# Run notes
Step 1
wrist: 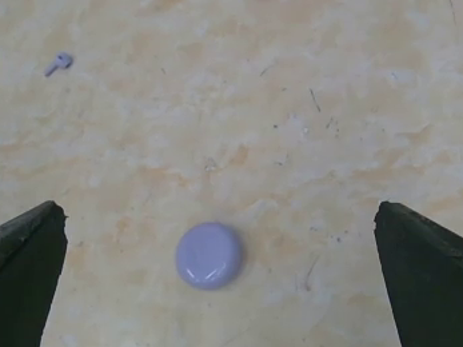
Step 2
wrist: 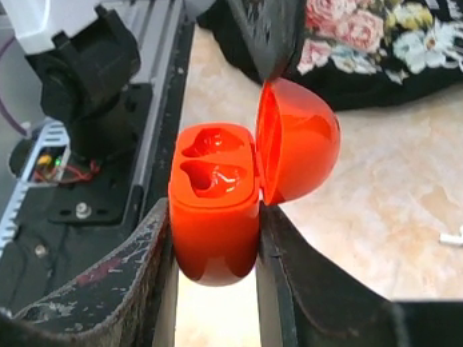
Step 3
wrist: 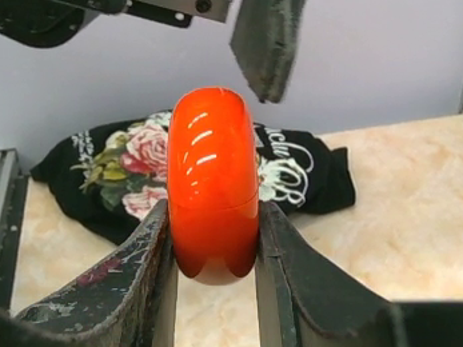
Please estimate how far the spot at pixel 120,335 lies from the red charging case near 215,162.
Roughly 5.0 centimetres
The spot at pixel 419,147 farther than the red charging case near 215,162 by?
Roughly 61.8 centimetres
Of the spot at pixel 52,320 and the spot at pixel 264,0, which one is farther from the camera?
The spot at pixel 264,0
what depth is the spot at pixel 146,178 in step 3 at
Roughly 60.9 centimetres
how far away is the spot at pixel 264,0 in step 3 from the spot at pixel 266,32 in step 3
Roughly 1.4 centimetres
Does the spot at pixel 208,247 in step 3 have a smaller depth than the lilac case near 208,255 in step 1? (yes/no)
Yes
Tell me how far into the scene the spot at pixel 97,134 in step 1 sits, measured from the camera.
Roughly 48.8 centimetres
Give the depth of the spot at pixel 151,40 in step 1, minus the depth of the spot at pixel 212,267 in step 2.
39.5 centimetres
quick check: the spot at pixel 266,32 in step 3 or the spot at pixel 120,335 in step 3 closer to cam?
The spot at pixel 120,335 in step 3
